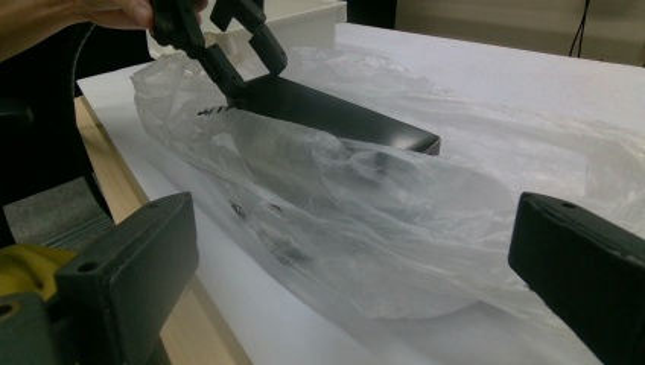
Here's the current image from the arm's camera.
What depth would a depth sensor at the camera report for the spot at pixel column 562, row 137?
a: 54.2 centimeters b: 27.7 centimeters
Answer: b
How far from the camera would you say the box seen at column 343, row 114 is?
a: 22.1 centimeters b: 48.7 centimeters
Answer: a
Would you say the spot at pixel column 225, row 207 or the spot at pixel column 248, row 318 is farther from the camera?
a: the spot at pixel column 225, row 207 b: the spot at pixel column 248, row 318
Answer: a
